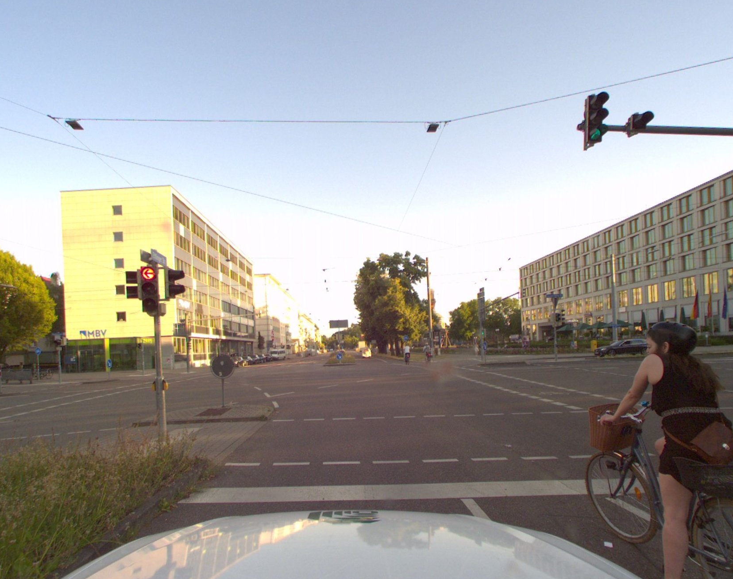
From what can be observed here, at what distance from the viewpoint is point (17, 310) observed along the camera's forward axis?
148ft

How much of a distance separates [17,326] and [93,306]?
316 inches

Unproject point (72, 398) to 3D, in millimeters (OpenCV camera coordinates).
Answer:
(-12592, 4546, 17070)

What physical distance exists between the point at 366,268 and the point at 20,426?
60.1m

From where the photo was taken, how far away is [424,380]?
1889 cm

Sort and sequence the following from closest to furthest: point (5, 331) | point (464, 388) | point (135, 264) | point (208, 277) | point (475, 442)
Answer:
1. point (475, 442)
2. point (464, 388)
3. point (5, 331)
4. point (135, 264)
5. point (208, 277)

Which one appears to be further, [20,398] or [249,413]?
[20,398]

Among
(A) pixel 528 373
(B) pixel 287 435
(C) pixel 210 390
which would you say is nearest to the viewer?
(B) pixel 287 435

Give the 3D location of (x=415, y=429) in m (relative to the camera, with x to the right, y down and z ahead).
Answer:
(0.95, 2.70, 8.14)

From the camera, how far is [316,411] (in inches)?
414

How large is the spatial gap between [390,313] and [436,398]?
155 ft

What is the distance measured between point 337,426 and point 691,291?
78.6 m

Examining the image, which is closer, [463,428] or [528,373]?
[463,428]

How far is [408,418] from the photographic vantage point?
9.33 metres

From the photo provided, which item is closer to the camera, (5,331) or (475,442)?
(475,442)

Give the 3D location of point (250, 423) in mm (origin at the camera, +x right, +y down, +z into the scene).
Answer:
(-2561, 2899, 8960)

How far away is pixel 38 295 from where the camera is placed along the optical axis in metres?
48.5

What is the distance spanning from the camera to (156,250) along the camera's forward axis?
7864 millimetres

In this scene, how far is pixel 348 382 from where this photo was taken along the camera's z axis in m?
19.2

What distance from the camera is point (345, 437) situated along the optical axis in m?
7.48

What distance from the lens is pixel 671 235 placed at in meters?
74.0

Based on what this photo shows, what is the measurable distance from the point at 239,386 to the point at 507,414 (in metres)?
13.2

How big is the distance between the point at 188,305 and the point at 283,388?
45588mm
